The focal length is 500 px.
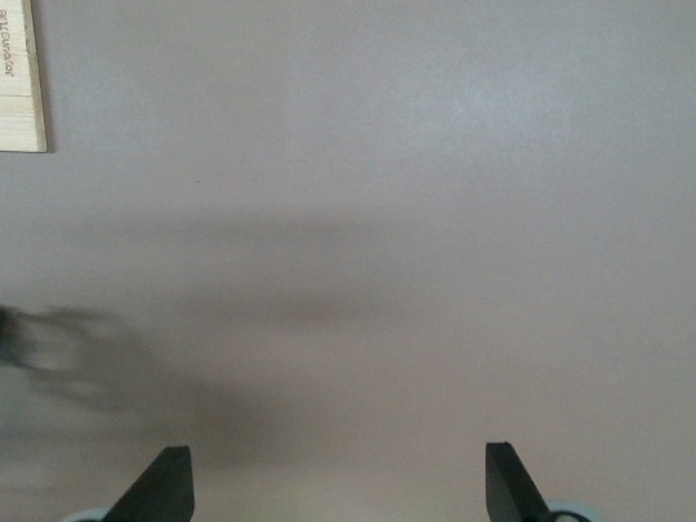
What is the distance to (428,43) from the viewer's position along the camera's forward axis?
0.561 meters

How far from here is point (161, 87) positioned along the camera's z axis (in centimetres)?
59.9

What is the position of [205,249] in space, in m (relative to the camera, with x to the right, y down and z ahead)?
(-0.178, -0.014, 0.637)

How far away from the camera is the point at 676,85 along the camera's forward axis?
546 millimetres

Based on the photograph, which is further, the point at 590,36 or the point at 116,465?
the point at 116,465

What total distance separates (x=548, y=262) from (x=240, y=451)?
1.587 ft

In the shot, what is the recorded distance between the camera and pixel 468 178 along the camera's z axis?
0.589 meters

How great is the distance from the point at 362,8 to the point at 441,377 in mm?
456

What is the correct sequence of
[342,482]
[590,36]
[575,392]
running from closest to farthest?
[590,36] → [575,392] → [342,482]

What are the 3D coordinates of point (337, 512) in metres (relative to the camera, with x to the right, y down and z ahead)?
(-0.015, 0.357, 0.702)

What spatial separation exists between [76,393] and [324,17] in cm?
58.7

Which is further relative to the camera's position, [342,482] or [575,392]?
[342,482]

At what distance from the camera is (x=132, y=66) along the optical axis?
0.597m

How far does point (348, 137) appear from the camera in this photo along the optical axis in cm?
59.2

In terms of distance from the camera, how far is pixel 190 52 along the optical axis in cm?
58.8

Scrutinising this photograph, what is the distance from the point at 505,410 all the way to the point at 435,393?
9.7 cm

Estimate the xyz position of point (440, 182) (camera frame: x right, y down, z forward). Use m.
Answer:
(0.111, -0.094, 0.594)

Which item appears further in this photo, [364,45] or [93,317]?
[93,317]

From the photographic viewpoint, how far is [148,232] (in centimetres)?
63.9

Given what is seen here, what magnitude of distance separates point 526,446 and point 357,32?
1.857 feet

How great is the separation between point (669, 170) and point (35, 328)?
2.710ft

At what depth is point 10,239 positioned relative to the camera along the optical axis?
25.81 inches

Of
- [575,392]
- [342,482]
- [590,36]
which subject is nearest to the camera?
[590,36]
